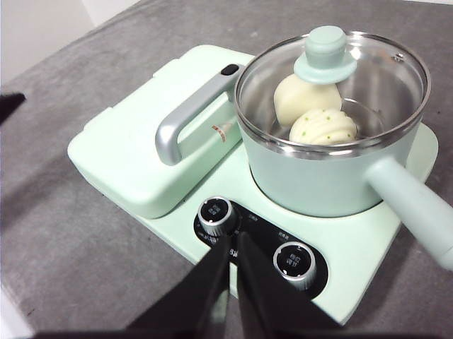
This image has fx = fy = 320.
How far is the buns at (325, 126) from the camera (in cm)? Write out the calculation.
Real span ≈ 5.6 cm
Edges: (291, 126), (356, 126)
Span in pixels = 356 − 291 = 65 px
Distance = focal length × real span / span in pixels = 320 × 5.6 / 65 = 27.6 cm
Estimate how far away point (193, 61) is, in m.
0.45
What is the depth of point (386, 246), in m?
0.26
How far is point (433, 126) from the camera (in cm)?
40.8
